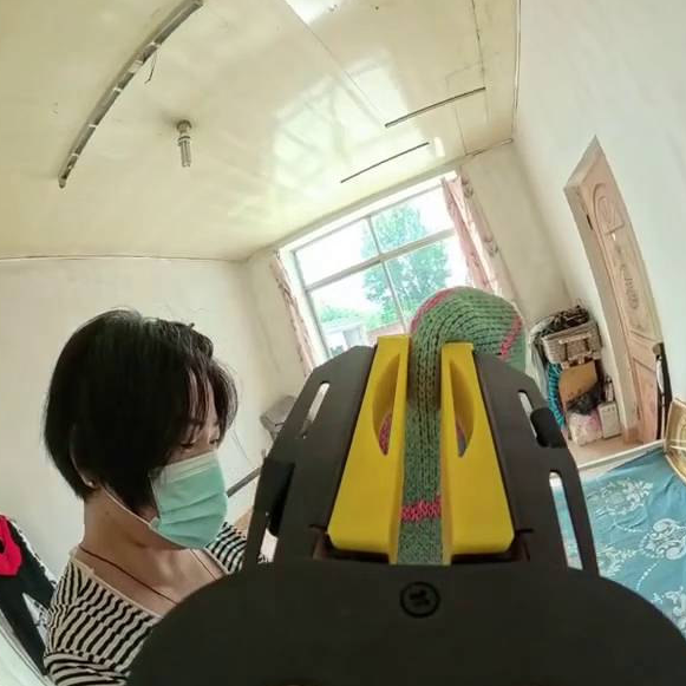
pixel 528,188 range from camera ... 324.5cm.
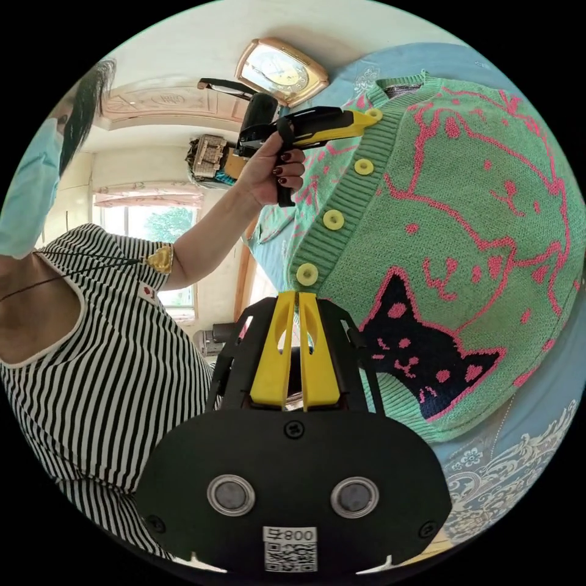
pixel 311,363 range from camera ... 7.3cm.
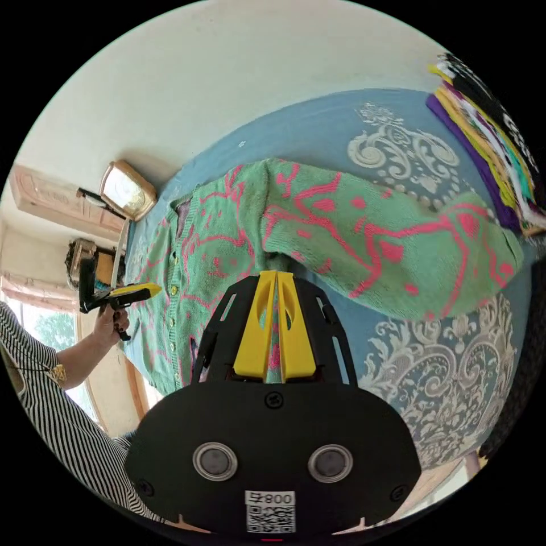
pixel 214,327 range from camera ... 7.6cm.
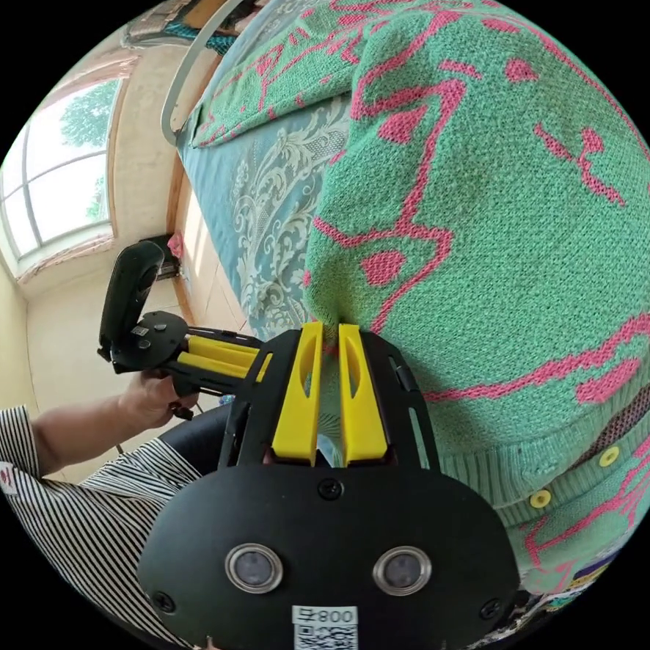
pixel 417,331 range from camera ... 9.7cm.
